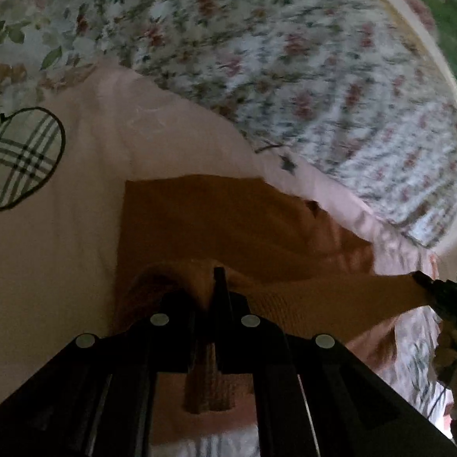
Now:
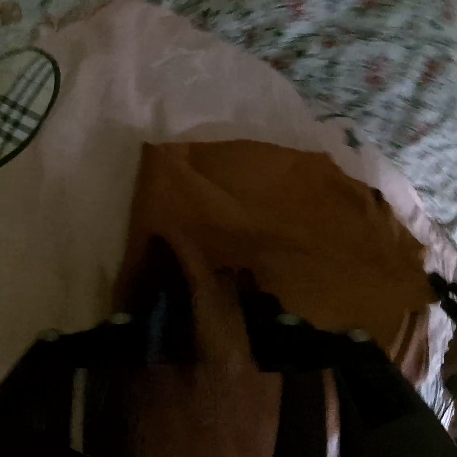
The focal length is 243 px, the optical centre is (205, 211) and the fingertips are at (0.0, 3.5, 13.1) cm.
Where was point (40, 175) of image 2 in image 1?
[55, 205]
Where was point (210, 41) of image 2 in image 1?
[170, 99]
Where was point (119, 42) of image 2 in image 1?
[104, 106]
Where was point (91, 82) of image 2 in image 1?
[87, 137]
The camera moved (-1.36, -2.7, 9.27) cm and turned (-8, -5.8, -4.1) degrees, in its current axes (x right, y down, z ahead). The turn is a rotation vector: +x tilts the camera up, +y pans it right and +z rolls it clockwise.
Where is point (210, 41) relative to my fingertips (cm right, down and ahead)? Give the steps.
Match in image 1: (170, 99)
Lens distortion: too large to triangulate
Depth: about 24.1 cm
Right of the camera: about 0.7 cm
Down from the camera: about -20.6 cm
From the fingertips = (right, down, depth) - fingertips = (0.7, -20.6, 24.1) - (0.0, 3.5, 13.1) = (0.7, -24.1, 11.0) cm
Between the fingers? no
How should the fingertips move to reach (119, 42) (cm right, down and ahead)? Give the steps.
Match in image 1: (104, 106)
Lens distortion: too large to triangulate
Depth: about 18.3 cm
Right of the camera: about -8.3 cm
Down from the camera: about -16.4 cm
From the fingertips = (right, down, depth) - fingertips = (-8.3, -16.4, 18.3) - (0.0, 3.5, 13.1) = (-8.3, -19.9, 5.2) cm
Between the fingers? no
